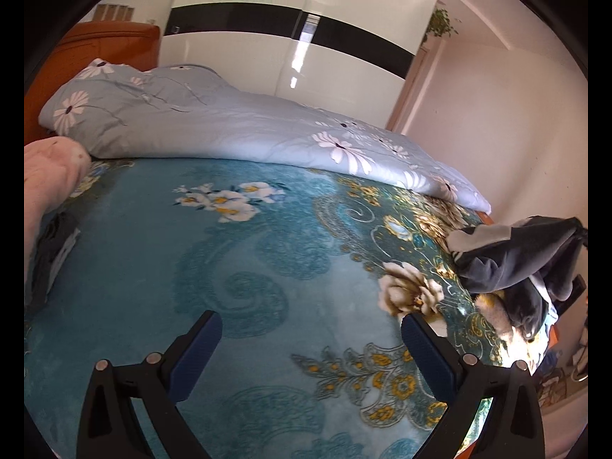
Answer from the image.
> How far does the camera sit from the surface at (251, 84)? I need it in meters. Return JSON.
{"value_m": 1.293}
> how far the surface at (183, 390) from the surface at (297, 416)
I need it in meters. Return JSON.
{"value_m": 0.168}
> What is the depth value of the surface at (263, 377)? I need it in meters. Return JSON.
{"value_m": 0.198}
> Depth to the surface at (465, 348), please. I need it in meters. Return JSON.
{"value_m": 0.275}
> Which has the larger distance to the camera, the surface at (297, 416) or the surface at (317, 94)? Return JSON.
{"value": "surface at (317, 94)"}
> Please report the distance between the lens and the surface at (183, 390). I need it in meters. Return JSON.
{"value_m": 0.062}
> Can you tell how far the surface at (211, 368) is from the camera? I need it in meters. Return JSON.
{"value_m": 0.188}
